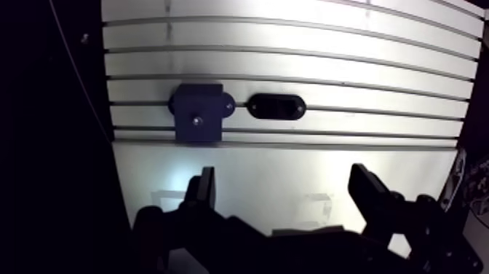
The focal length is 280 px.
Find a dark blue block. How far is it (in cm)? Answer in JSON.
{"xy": [197, 114], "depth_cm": 42.8}
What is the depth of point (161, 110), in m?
0.50
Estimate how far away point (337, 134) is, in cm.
52.5
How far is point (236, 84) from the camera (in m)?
0.48
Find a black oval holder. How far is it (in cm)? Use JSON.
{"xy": [276, 106], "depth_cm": 48.1}
